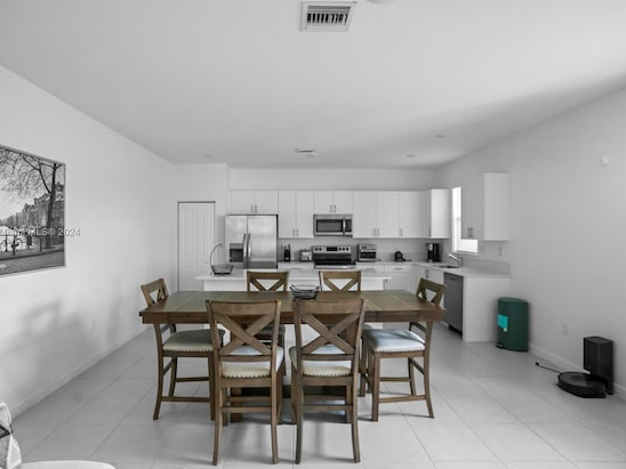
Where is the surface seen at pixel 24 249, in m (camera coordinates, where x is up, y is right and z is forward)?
(-0.12, -2.32, 3.02)

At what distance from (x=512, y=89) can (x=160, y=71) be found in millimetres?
2955

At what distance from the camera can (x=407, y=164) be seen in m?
7.34

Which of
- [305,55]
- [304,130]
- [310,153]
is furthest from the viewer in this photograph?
[310,153]

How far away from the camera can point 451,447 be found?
2614 mm

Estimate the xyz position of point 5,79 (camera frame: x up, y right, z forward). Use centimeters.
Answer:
(118, -233, 283)

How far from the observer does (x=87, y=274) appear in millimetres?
4030

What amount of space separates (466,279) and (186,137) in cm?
413

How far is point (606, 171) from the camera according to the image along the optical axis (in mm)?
3669

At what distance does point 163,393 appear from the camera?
11.3 ft

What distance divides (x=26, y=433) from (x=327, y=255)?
213 inches

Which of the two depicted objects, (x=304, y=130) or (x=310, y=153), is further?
(x=310, y=153)

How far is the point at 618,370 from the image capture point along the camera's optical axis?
3.53 metres

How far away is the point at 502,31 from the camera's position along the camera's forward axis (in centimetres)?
243

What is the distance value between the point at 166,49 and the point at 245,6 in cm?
78

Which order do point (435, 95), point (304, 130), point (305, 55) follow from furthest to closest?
point (304, 130)
point (435, 95)
point (305, 55)

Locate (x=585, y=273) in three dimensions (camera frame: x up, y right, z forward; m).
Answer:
(-0.38, 2.69, 3.92)

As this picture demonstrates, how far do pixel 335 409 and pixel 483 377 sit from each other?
2090 millimetres

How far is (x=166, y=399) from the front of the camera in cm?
295

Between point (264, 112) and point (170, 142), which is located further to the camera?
point (170, 142)

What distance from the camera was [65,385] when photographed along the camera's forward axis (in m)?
3.59

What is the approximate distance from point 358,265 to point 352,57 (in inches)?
192

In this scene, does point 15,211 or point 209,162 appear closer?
point 15,211
